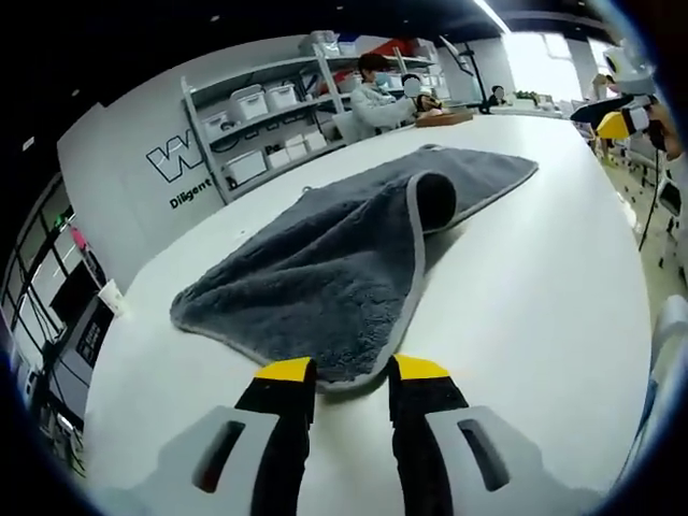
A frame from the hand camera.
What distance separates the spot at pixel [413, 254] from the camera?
It's about 0.166 meters away.
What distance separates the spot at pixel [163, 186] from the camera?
It's about 1.758 meters away.
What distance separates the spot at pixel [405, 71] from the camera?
It's about 2.627 meters away.
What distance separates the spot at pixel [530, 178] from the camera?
It's about 0.249 meters away.
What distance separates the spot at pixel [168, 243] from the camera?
It's about 1.925 meters away.
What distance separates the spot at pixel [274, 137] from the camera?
It's about 2.436 meters away.
